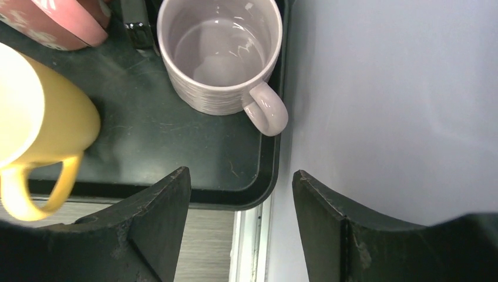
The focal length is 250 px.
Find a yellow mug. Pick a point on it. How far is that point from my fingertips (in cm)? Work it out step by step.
Where the fingertips would meet: at (240, 175), depth ≈ 14.9 cm
Yellow mug: at (49, 114), depth ≈ 15.8 cm
Forward = object depth - fingertip depth = 15.8 - 14.9 = 0.9 cm
Right of the fingertips ≈ -12.1 cm
Down from the fingertips ≈ -3.7 cm
Total distance = √(forward² + right² + down²) = √(0.9² + (-12.1)² + (-3.7)²) = 12.7 cm
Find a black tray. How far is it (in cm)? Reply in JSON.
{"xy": [158, 137], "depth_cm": 25.7}
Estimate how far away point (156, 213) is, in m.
0.09
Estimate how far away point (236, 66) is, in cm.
26.6
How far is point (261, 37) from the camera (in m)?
0.24
